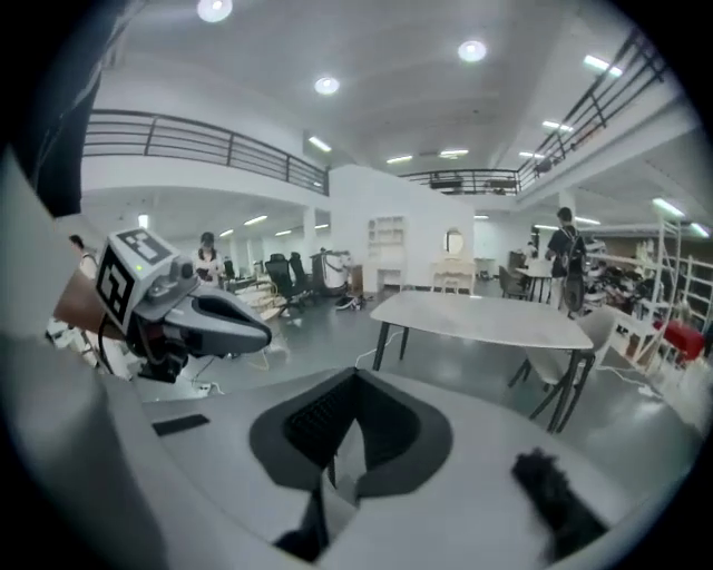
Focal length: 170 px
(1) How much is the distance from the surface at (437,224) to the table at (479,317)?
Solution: 11.5 feet.
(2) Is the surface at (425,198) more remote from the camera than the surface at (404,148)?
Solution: Nope.
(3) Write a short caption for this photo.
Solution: A fisheye view of a large indoor workspace with tables, chairs, shelves and a few people.
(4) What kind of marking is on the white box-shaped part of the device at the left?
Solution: Black-and-white square marker patterns
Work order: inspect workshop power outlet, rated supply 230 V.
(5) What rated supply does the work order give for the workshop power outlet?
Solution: The work order gives a rated supply of 230 V.
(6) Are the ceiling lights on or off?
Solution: Switched on
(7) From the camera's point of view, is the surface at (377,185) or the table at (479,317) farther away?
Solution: The surface at (377,185).
